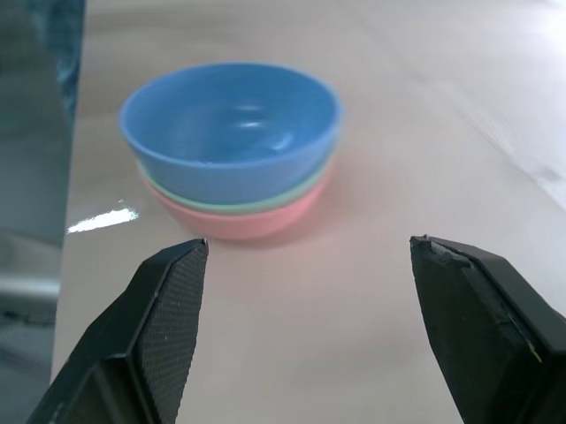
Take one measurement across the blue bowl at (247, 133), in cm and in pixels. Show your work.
Physical size ~ 13.3 cm
Opposite edges: (124, 133), (336, 133)
Size in the image = 336 - 124 = 212 px
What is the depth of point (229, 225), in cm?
21.8
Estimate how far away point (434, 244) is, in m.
0.088
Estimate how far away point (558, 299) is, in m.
0.224
